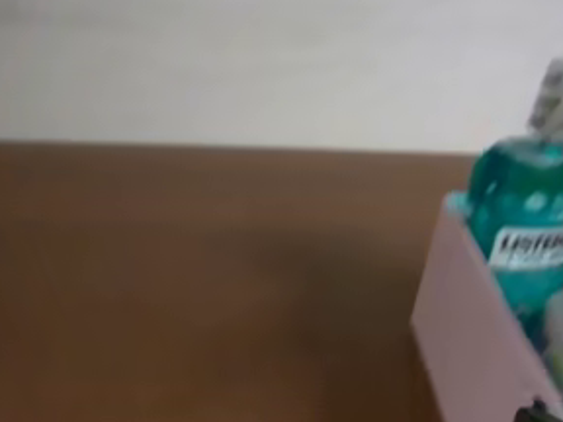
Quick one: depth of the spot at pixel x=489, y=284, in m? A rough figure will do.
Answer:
0.31 metres
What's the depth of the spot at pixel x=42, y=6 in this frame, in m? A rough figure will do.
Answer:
0.55 metres
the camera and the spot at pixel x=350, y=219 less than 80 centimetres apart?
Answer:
Yes
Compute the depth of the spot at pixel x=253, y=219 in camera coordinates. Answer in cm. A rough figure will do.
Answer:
52 centimetres
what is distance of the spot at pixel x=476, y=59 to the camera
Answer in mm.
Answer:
623 millimetres
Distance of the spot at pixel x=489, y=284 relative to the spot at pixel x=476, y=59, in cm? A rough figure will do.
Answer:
37 centimetres
